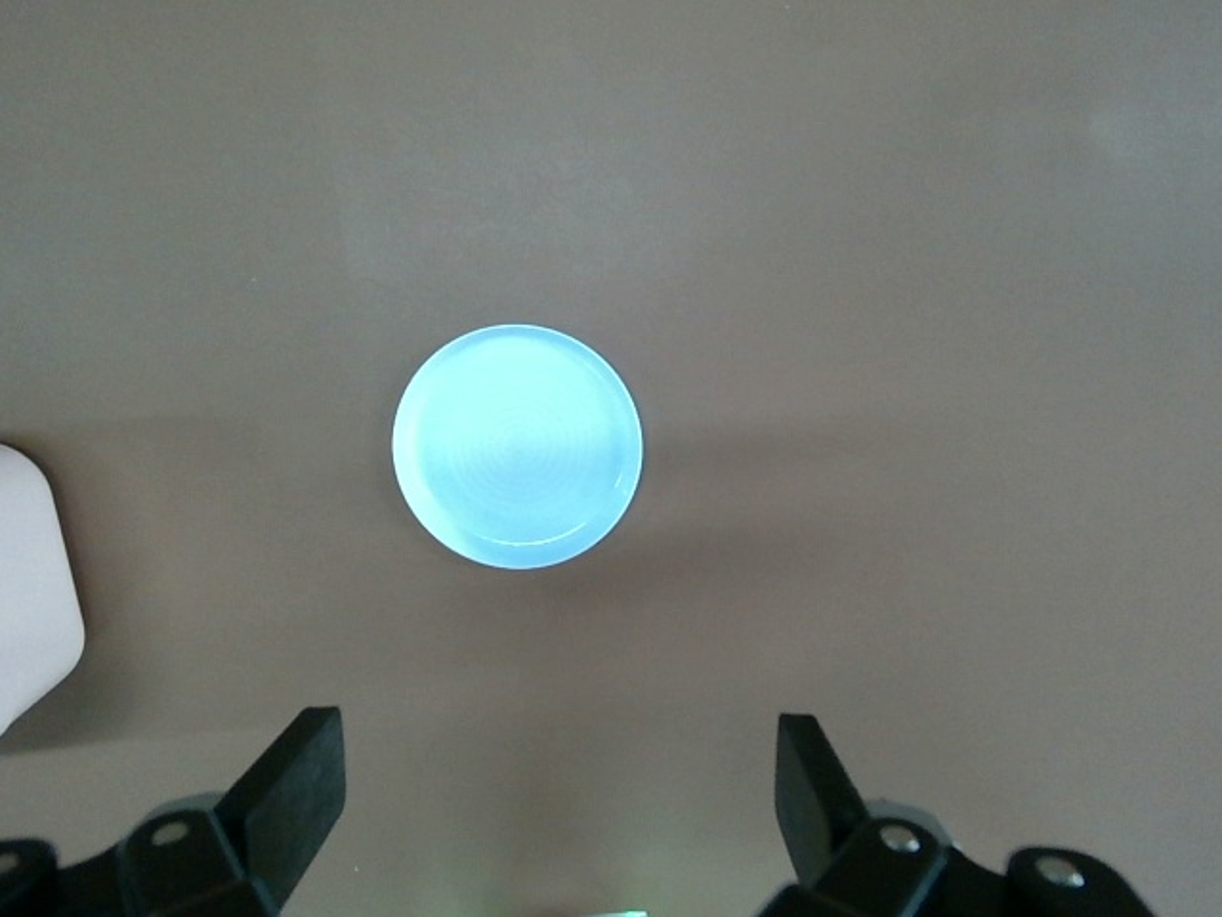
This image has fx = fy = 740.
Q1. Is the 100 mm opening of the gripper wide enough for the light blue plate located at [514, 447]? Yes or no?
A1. No

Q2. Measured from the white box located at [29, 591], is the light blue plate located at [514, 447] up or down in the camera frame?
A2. Up

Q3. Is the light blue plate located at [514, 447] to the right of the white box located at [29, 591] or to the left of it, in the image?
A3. Right

